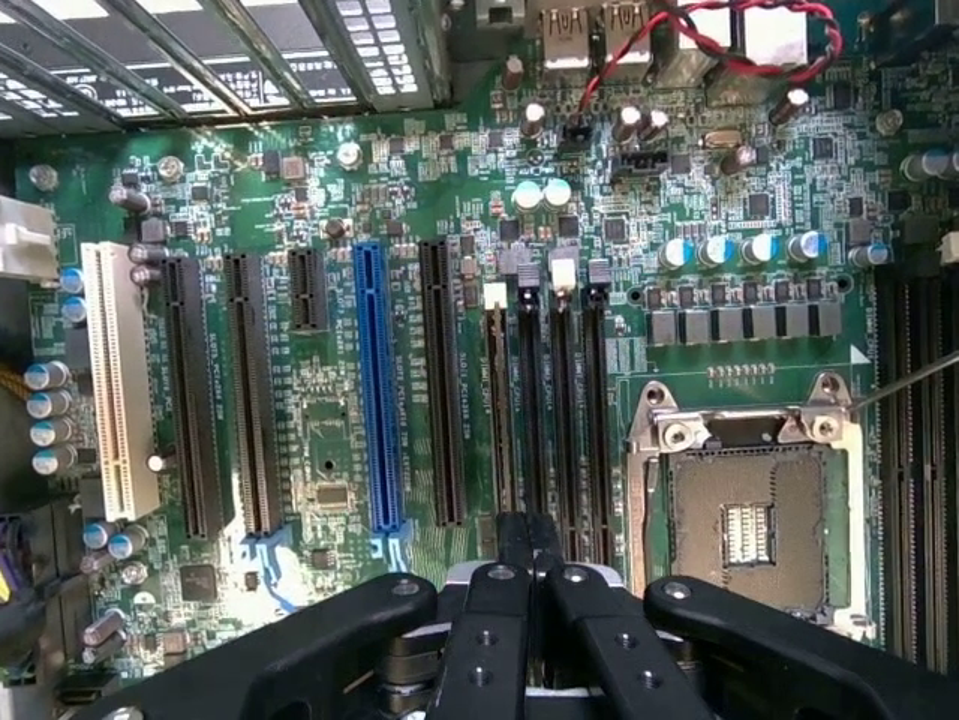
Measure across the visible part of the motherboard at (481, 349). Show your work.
Actual size ≈ 26.8 cm
Opposite edges: (45, 372), (875, 329)
Size in pixels = √((875 - 45)² + (372 - 329)²) = 831 px
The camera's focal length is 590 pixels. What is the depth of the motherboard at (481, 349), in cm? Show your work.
Depth = focal length × actual size / size in pixels = 590 × 26.8 / 831 = 19.0 cm
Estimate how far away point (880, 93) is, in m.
0.185
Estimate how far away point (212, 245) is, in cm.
19.2
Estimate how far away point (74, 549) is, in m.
0.190
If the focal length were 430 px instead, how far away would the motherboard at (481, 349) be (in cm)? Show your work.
Depth = focal length × actual size / size in pixels = 430 × 26.8 / 831 = 13.9 cm
